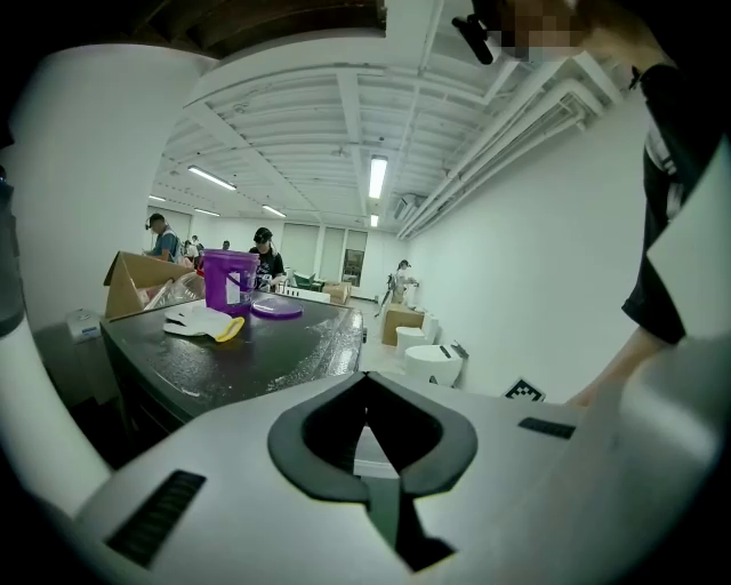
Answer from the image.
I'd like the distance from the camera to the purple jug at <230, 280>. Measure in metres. From the viewpoint of this photo, the purple jug at <230, 280> is 0.38 m away.
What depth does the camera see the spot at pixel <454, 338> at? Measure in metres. The scene depth at the spot at pixel <454, 338> is 2.13 m.
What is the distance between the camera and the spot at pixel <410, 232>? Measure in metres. The spot at pixel <410, 232> has a depth from the camera of 4.69 m.
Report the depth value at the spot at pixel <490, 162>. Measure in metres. The z-distance from the camera to the spot at pixel <490, 162> is 1.34 m.
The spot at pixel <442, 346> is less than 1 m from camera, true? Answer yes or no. No
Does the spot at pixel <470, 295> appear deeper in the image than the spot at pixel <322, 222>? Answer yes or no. No
